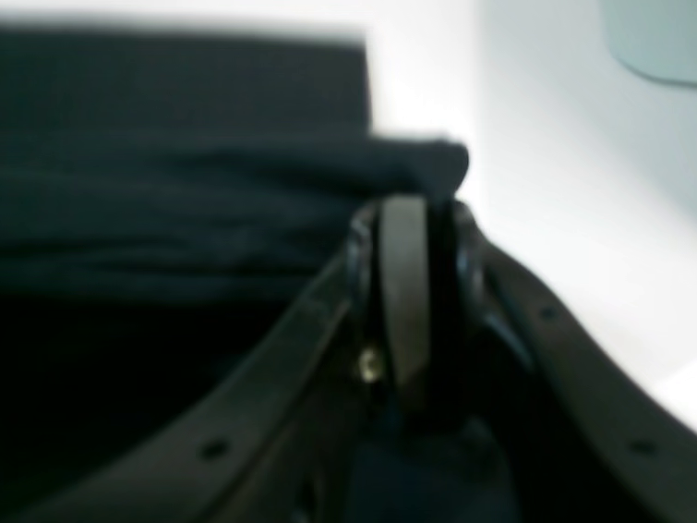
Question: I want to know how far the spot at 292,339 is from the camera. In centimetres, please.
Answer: 8.1

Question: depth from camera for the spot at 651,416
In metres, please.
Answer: 0.056

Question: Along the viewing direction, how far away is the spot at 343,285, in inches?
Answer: 3.7

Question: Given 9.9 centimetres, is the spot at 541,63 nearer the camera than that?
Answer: no

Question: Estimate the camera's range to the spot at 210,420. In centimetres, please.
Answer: 6.5

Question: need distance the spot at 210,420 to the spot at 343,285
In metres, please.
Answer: 0.036

